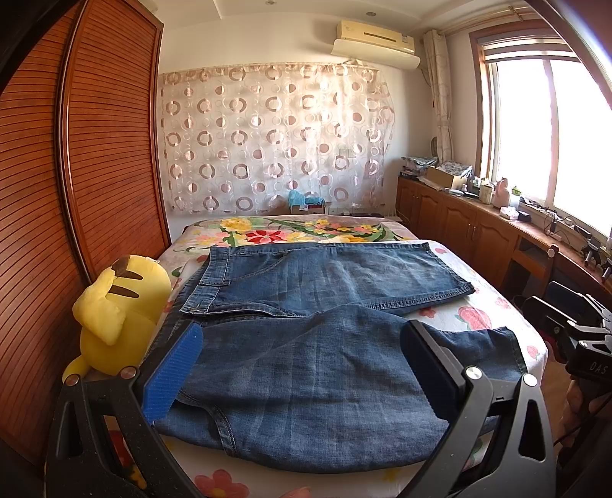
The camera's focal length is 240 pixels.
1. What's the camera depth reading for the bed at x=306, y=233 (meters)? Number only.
1.364
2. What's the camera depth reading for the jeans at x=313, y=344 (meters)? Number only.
0.252
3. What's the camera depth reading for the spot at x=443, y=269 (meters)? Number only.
0.471
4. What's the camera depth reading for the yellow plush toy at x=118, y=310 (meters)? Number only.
0.445
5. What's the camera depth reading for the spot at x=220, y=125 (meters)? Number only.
1.783
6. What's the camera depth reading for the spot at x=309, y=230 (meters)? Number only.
1.402
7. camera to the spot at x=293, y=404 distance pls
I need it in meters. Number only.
0.212
